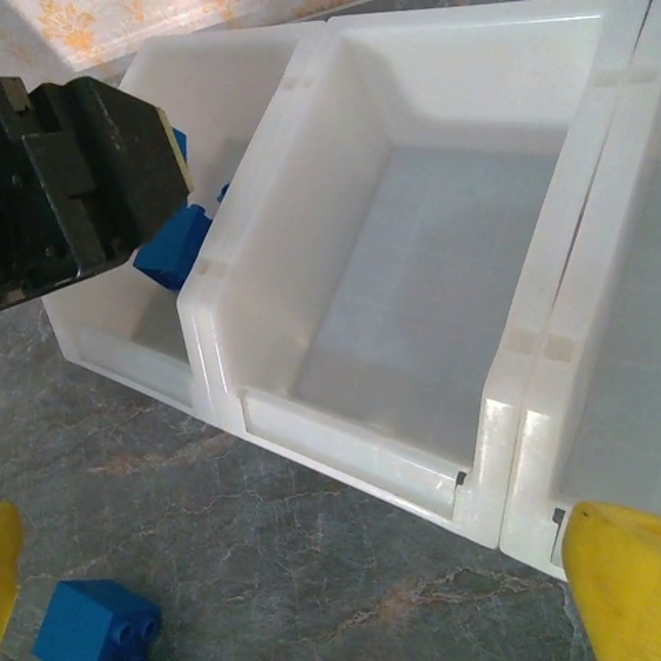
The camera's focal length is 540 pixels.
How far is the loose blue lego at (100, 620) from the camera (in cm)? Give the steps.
Actual size ≈ 5.3 cm
Edge pixels: (43, 620), (160, 620)
Apparent size = 160 − 43 = 117 px
Distance from the camera = focal length × actual size ÷ apparent size = 540 × 5.3 ÷ 117 = 24.5 cm
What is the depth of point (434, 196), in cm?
26.6
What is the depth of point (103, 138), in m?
0.17
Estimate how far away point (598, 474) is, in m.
0.19
